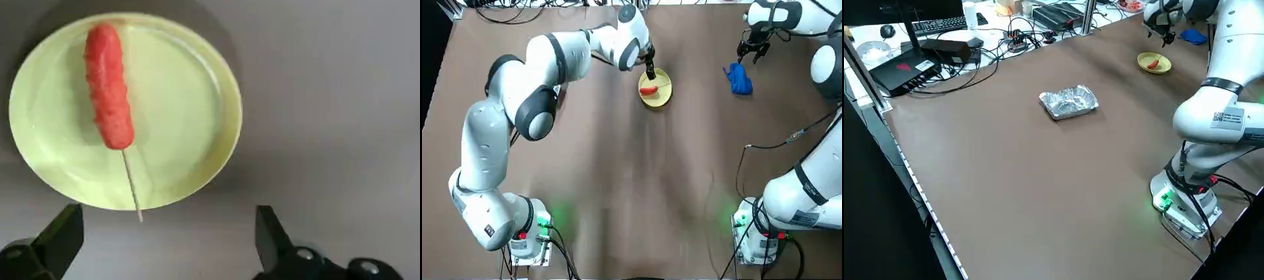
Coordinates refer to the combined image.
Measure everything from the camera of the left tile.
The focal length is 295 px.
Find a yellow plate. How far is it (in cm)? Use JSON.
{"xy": [177, 111], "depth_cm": 26.0}
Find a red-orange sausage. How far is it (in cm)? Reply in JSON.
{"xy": [109, 86], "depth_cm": 21.1}
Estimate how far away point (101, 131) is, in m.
0.230
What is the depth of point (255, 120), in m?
0.278
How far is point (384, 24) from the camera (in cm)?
24.7
